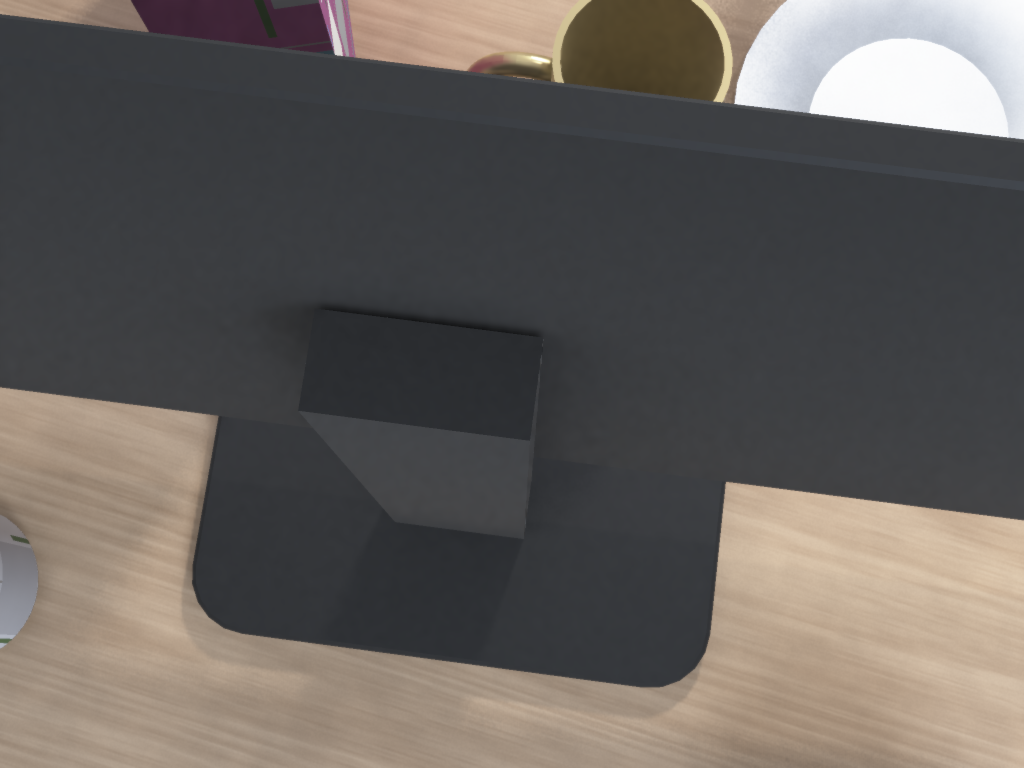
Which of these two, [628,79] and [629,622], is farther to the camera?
[628,79]

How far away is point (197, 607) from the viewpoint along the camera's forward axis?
0.598 m

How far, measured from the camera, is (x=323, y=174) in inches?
9.51

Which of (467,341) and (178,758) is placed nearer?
(467,341)

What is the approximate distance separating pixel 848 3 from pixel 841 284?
16.32 inches

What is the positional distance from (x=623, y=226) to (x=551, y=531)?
358mm

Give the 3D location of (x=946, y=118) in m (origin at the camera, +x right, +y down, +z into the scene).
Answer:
(0.197, -0.120, 0.636)

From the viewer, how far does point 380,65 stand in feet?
0.688

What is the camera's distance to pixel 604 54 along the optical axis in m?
0.598

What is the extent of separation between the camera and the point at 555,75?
53.2cm

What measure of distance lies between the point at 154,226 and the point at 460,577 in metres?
0.327

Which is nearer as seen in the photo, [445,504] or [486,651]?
[445,504]

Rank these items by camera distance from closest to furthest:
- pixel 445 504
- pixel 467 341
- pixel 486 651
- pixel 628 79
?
1. pixel 467 341
2. pixel 445 504
3. pixel 486 651
4. pixel 628 79

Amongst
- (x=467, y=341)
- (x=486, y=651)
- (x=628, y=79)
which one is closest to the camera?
(x=467, y=341)

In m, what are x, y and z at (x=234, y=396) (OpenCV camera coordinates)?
(-0.097, 0.004, 0.491)

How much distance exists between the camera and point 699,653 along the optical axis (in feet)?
1.917

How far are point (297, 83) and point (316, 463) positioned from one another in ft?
1.319

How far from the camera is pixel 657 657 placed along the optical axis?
0.584 m

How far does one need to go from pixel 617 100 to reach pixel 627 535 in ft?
1.316

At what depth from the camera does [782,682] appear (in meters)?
0.592

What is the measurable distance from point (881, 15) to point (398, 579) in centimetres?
33.4

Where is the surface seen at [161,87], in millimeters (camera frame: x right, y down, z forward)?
(-53, -45, 211)

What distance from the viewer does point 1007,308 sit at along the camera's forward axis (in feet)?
0.872
